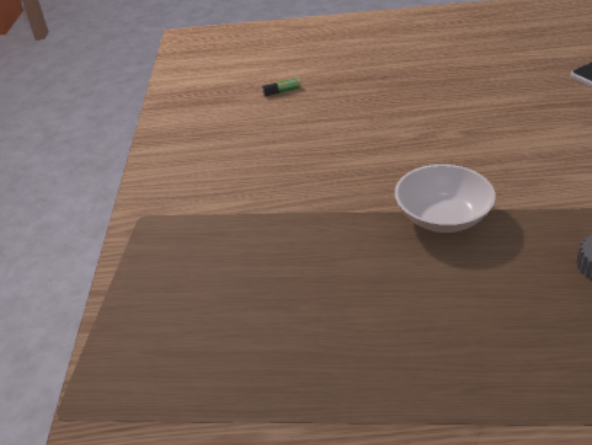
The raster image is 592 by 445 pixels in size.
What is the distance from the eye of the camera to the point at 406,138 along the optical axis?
785 mm

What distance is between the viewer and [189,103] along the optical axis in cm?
89.1

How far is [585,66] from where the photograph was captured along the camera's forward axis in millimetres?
865

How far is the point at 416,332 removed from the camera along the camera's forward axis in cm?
56.5

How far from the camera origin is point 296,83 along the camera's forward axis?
88.8 cm

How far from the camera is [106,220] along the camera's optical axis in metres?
2.110

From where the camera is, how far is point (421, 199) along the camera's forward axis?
68.6 cm

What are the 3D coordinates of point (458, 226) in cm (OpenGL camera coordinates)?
(14.9, -0.3, -62.1)

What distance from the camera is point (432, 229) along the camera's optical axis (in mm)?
632

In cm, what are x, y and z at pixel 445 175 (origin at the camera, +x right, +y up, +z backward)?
(15.3, 4.8, -69.0)

